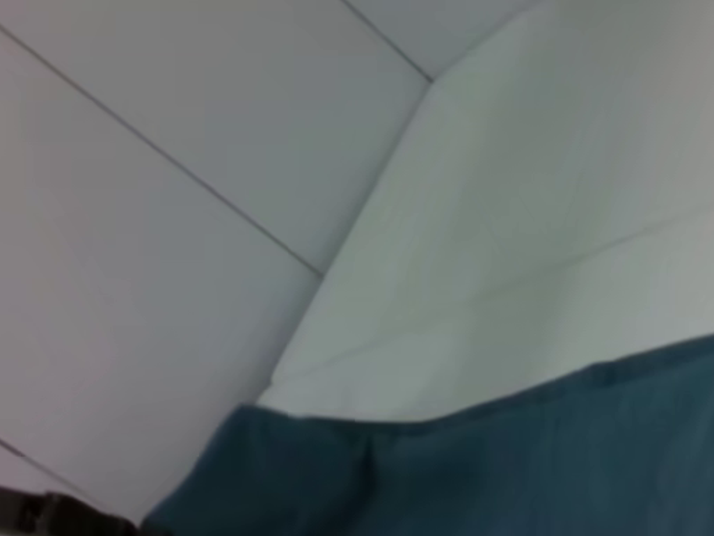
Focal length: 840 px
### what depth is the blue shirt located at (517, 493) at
47.7 cm

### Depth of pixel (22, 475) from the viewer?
94.9 cm

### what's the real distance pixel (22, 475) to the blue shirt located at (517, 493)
66.4 cm

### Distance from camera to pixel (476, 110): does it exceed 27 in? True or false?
True

